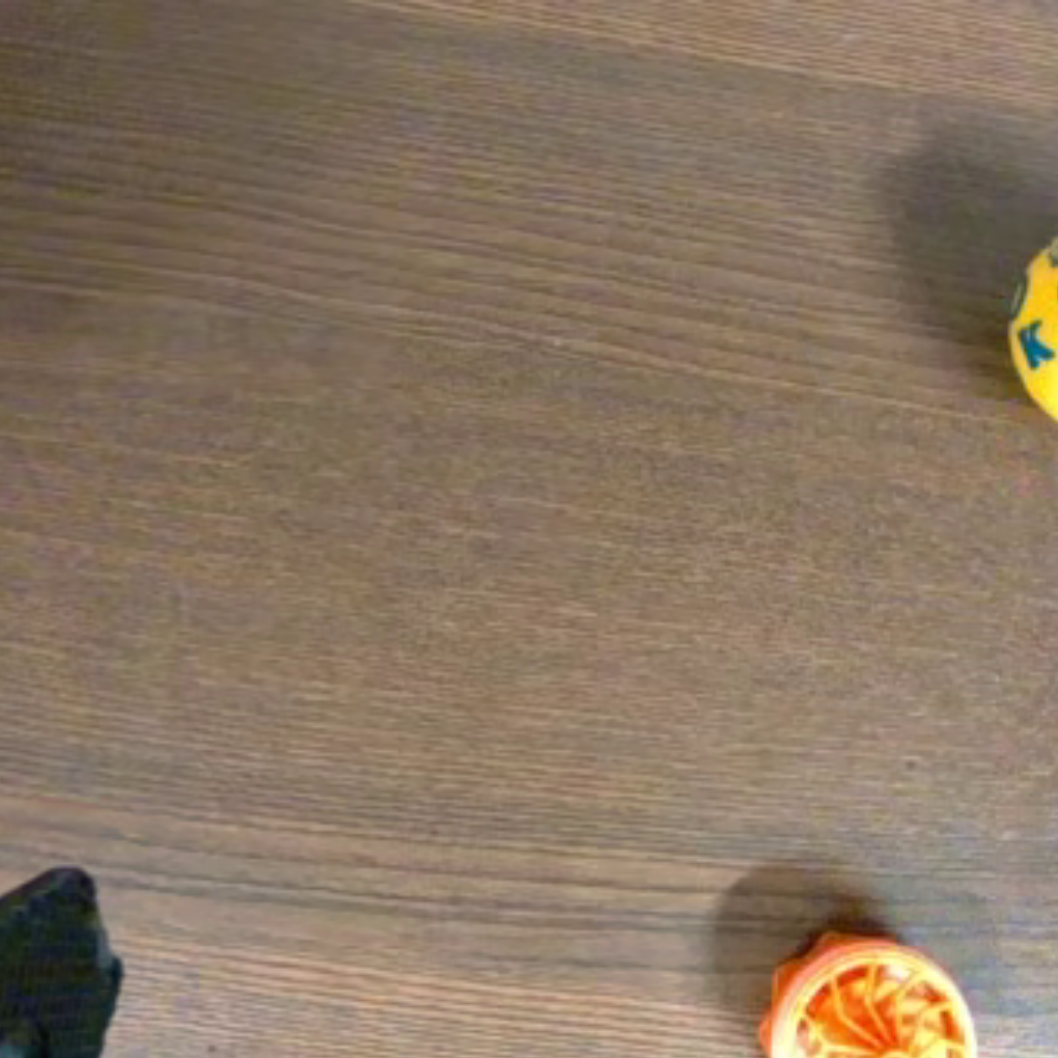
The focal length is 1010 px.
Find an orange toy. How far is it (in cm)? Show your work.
Location: (869, 1040)
Opposite edges: (760, 1026), (972, 1026)
Apparent size = 972 − 760 = 212 px
Real size ≈ 5.2 cm
Distance from the camera = focal length × real size ÷ apparent size = 1010 × 5.2 ÷ 212 = 24.8 cm
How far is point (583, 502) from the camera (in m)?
0.293
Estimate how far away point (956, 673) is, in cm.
29.2
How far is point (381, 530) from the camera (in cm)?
28.9
